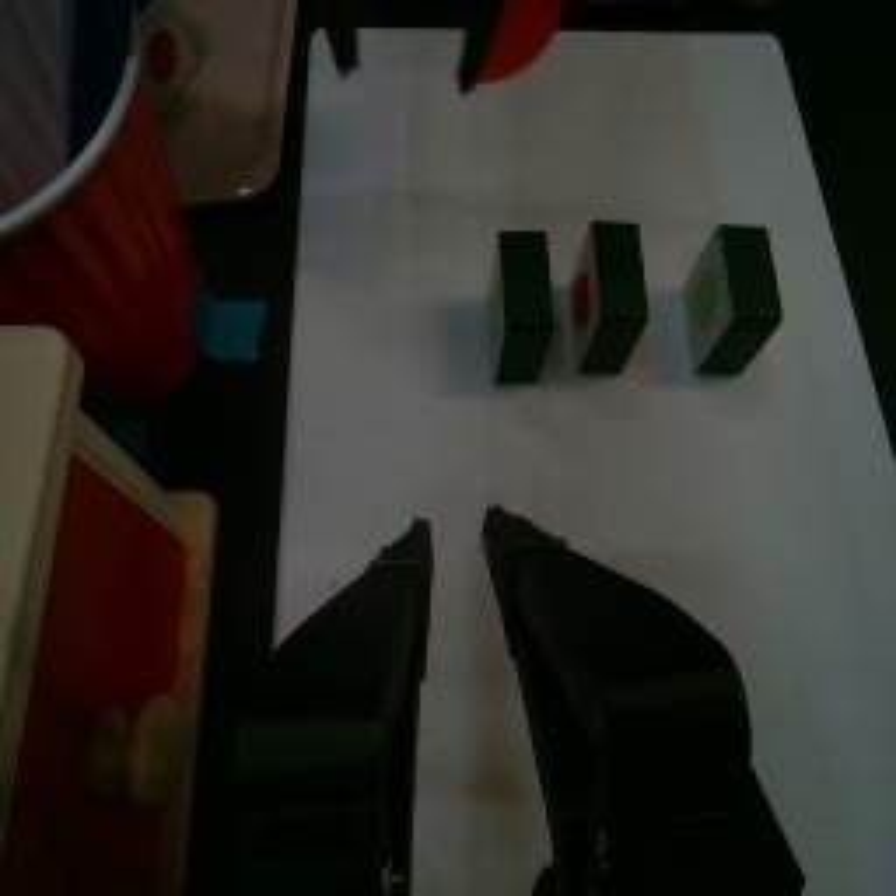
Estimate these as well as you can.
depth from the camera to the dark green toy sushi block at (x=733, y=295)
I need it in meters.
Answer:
0.218 meters
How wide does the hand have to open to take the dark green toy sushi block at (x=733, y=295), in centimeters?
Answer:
3.9 centimeters
